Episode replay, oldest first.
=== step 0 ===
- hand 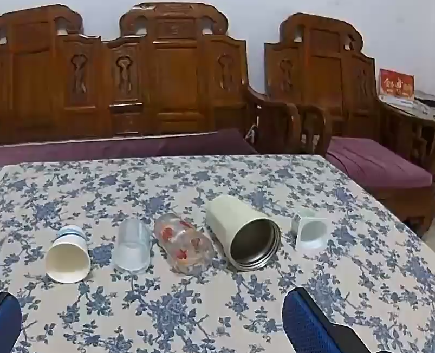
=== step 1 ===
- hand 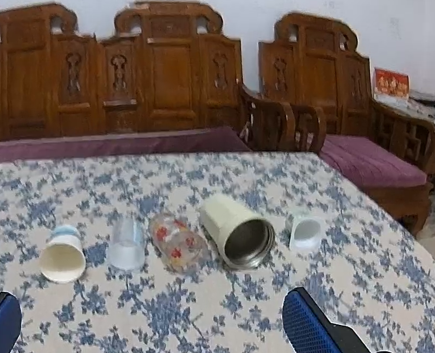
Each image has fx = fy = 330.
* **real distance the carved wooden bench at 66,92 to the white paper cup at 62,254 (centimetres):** 122.3
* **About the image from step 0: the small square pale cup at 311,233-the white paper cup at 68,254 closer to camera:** white paper cup
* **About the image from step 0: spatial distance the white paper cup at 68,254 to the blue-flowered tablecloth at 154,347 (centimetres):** 18.6
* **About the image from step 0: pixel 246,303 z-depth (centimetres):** 44.8
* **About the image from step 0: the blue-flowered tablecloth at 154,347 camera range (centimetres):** 36.0
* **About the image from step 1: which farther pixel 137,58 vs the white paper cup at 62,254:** pixel 137,58
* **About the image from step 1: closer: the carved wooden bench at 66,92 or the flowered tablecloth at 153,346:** flowered tablecloth
